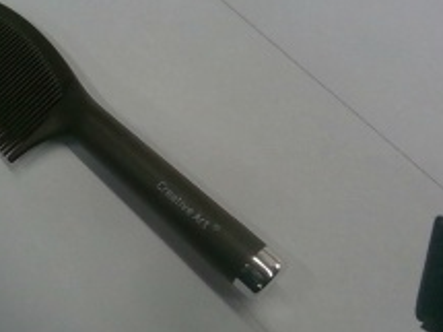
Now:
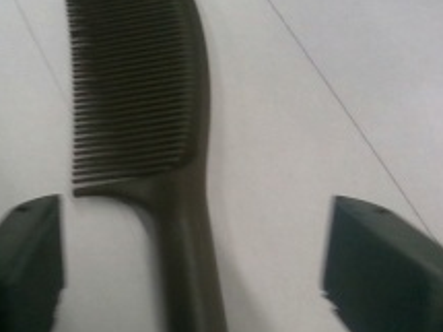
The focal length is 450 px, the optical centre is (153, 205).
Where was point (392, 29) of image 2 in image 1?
out of view
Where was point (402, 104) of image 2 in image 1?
[285, 4]
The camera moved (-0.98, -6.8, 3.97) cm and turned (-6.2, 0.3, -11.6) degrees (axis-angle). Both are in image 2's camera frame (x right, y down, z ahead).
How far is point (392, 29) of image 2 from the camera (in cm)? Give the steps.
Match in image 1: out of view, so can't triangulate
Estimated depth ≈ 17.7 cm
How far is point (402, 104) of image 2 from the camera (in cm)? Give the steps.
Match in image 1: (285, 4)
Lens distortion: small
With the camera's turn undone = (285, 4) rotated by (6.2, -0.3, 11.6) degrees = (334, -24)
Parallax in y = -24 − 104 = -128 px
Pixels from centre = -24 − 205 = -229 px
Depth = (focal length × move down − pixels from centre × move ahead) ÷ parallax = (450 × (-6.8) − (-229) × 3.97) ÷ (-128) = (-3060 − (-909.13)) ÷ (-128) = -2150.87 ÷ (-128) = 16.8 cm
